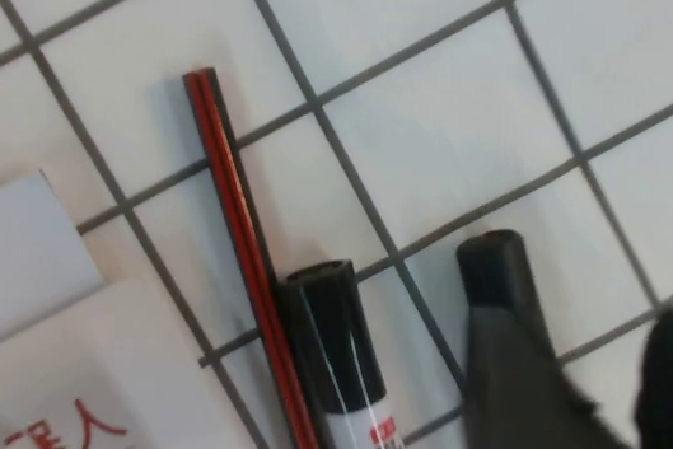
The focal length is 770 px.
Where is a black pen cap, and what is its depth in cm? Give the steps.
Location: (321, 304)
Edges: (311, 267), (349, 411)
Apparent size = √((349 − 311)² + (411 − 267)²) = 149 px
Physical size ≈ 3.2 cm
Depth = focal length × physical size / apparent size = 770 × 3.2 / 149 = 16.5 cm
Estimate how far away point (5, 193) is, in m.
0.17
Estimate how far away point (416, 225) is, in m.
0.18
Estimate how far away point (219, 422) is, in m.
0.17
